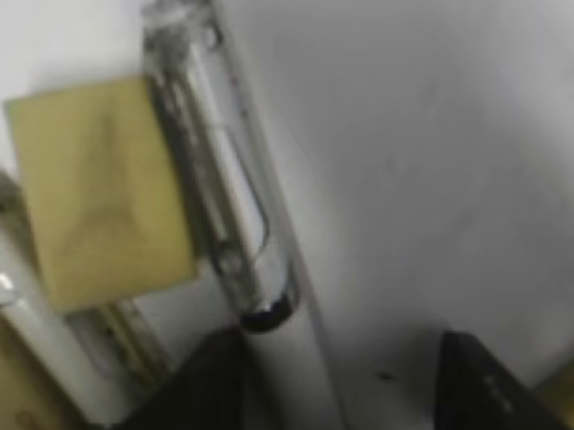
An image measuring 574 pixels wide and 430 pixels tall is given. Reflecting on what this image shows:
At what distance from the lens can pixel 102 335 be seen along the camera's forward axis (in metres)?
0.12

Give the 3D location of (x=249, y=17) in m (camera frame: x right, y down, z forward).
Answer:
(-0.006, -0.031, 0.106)

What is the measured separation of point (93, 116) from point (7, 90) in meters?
0.02

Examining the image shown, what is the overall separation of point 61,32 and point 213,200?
3.5cm

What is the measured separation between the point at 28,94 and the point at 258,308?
0.05 meters

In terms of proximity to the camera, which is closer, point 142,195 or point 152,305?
point 142,195

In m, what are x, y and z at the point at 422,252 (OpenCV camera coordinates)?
(0.024, 0.007, 0.118)

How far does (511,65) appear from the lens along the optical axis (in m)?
0.11

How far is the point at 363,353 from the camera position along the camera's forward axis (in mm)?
123

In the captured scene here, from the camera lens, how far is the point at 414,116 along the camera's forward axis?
11.1 centimetres

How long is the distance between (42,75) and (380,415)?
0.273 ft

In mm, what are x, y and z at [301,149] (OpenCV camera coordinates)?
(2, -11, 112)

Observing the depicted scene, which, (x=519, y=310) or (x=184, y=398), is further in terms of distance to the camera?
(x=519, y=310)

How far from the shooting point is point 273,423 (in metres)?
0.12

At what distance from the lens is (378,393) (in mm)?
125

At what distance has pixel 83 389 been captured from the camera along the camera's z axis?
11.6 cm

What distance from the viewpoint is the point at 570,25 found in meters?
0.11

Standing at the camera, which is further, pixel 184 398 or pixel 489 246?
pixel 489 246

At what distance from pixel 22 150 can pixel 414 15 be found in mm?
63

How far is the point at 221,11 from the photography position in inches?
4.18

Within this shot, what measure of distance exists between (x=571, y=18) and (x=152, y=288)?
0.258 feet
